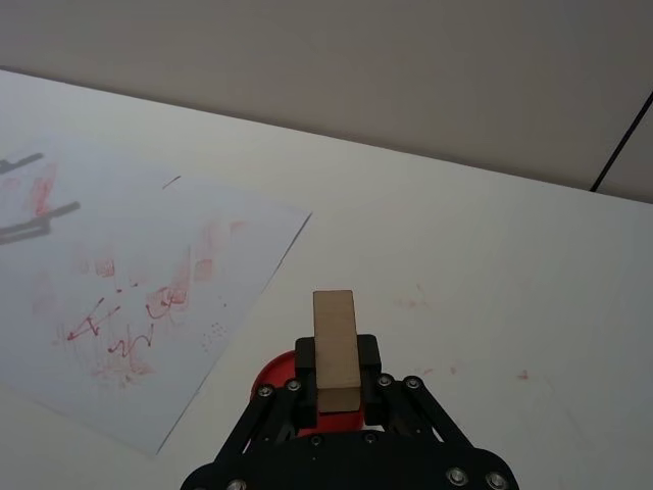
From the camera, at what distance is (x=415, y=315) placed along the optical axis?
0.900ft

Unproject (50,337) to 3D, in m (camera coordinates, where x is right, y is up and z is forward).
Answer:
(-0.181, -0.060, 0.259)

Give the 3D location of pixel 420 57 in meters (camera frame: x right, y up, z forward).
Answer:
(0.083, 0.169, 0.360)

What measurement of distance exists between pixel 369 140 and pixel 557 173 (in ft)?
0.63

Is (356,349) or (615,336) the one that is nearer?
(356,349)

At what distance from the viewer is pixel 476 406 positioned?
0.24 m

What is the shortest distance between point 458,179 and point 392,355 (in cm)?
17.1

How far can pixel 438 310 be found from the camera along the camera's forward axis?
277mm

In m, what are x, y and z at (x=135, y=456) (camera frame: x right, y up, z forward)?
(-0.109, -0.119, 0.223)

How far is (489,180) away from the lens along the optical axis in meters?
0.35

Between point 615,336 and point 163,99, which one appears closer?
point 615,336

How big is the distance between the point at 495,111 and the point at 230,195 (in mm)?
257

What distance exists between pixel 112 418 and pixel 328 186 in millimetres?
223

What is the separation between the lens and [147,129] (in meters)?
0.38

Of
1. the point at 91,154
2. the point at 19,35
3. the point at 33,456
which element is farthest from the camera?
the point at 19,35

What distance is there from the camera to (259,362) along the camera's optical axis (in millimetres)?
254

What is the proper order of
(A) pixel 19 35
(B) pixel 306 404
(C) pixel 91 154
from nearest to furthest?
1. (B) pixel 306 404
2. (C) pixel 91 154
3. (A) pixel 19 35

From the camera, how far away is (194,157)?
0.35m

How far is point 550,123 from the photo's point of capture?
36.9cm

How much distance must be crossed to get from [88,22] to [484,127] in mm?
433

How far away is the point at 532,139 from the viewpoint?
385mm

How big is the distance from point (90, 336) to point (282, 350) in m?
0.13

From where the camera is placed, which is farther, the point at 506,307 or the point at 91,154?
the point at 91,154
